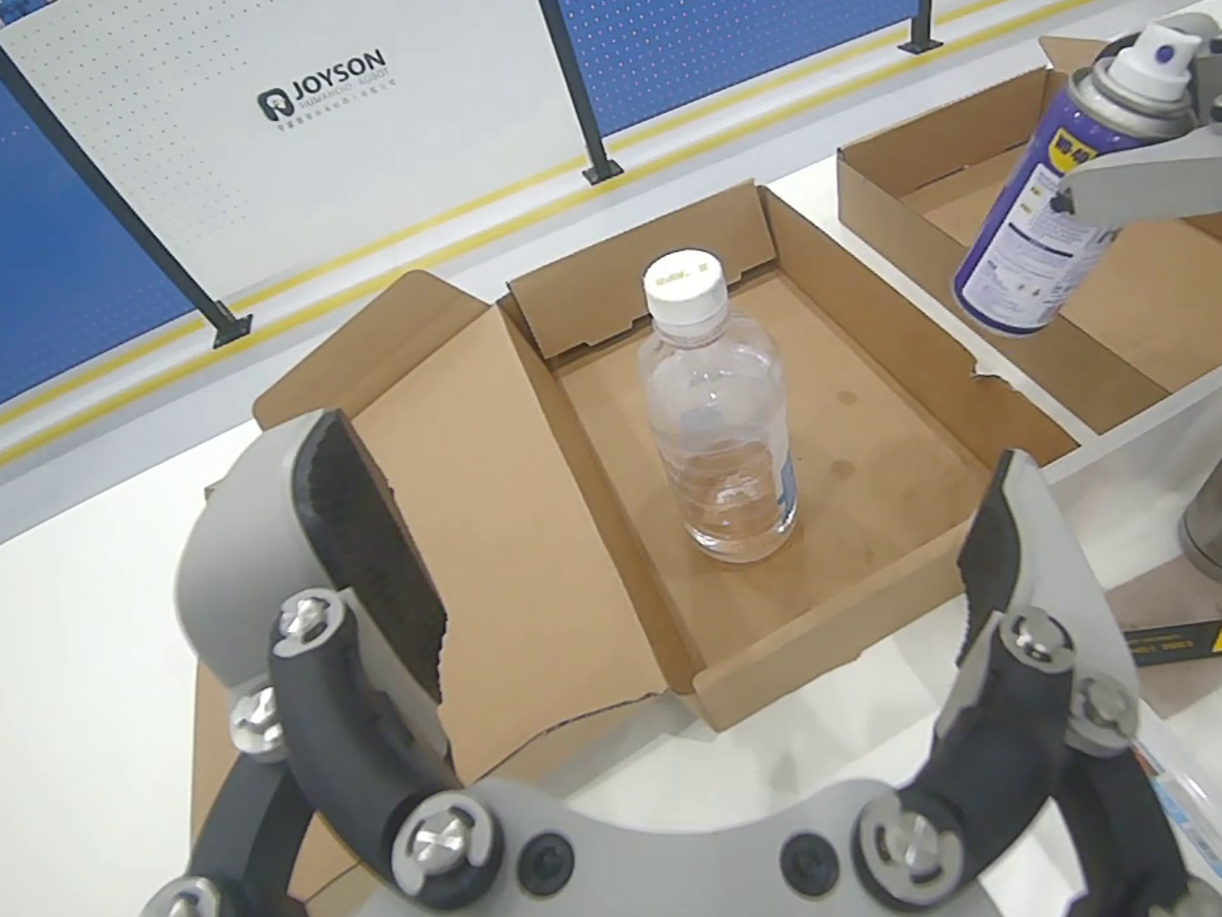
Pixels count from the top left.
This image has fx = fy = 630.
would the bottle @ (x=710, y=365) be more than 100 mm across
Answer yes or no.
No
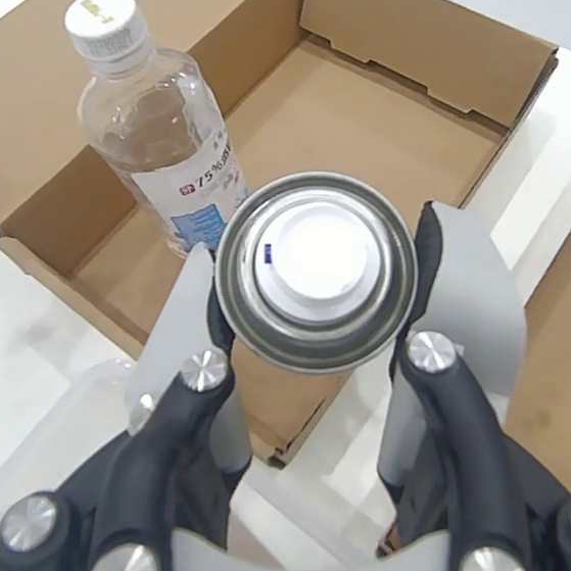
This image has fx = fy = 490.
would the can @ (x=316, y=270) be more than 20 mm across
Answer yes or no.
Yes
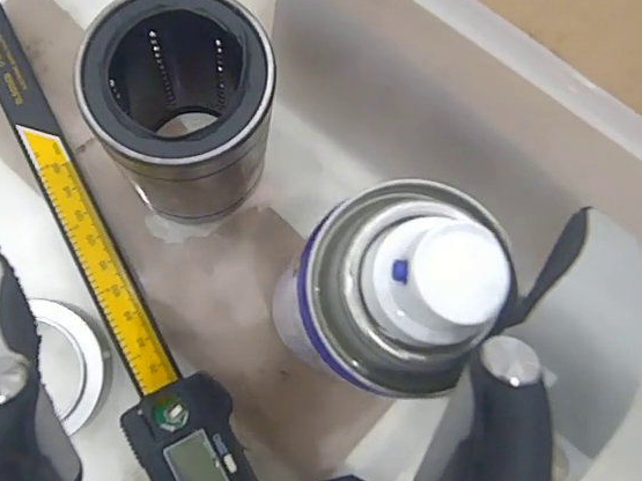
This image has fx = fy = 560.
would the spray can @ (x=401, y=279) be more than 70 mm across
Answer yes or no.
No
